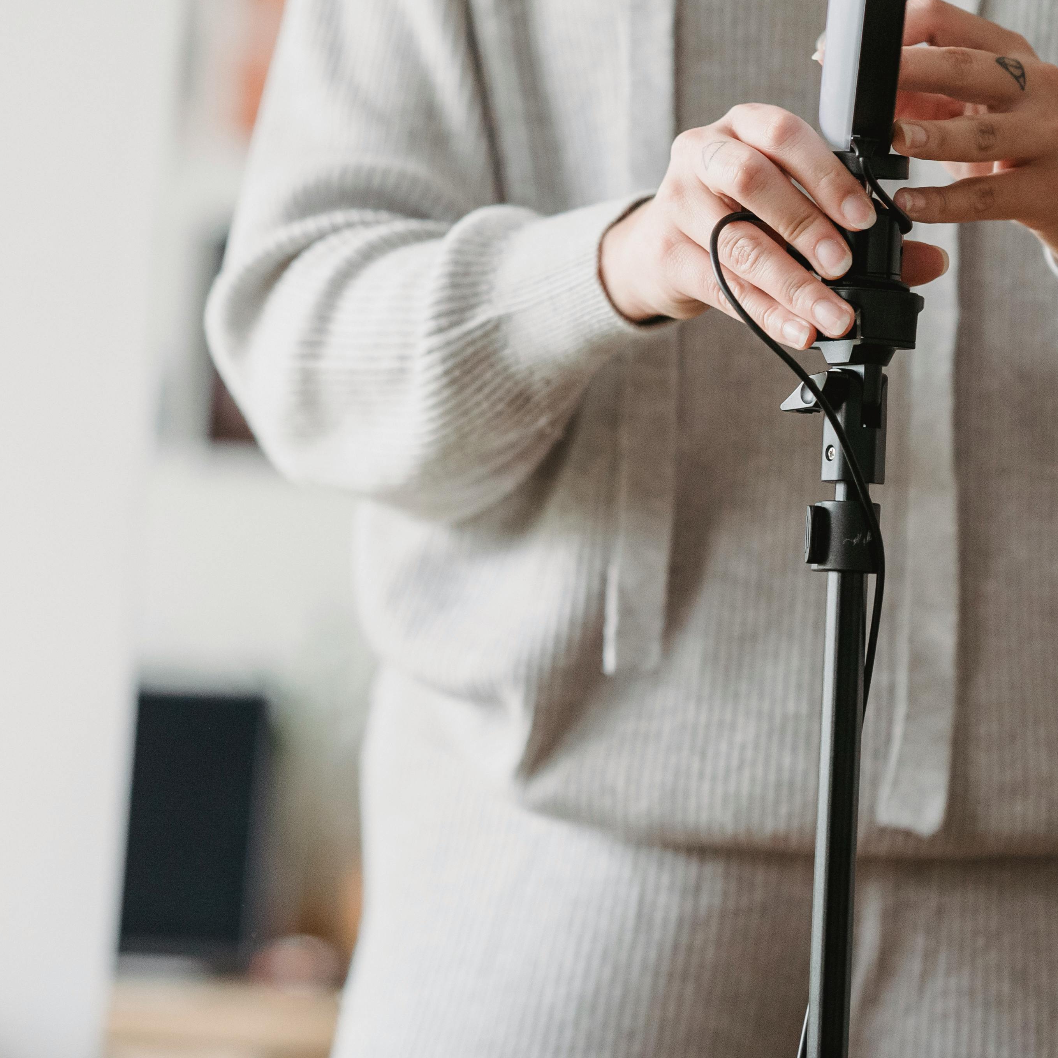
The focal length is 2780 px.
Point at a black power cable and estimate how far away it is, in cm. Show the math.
Position in the image: (838, 435)
Endpoints: (740, 211), (861, 725)
Size in pixels = √((861 − 740)² + (725 − 211)²) = 528 px
Real size ≈ 25.0 cm
Depth = focal length × real size ÷ size in pixels = 2780 × 25.0 ÷ 528 = 131.6 cm
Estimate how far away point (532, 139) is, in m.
1.905
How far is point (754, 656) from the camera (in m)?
1.770
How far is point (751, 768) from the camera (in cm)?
172.4
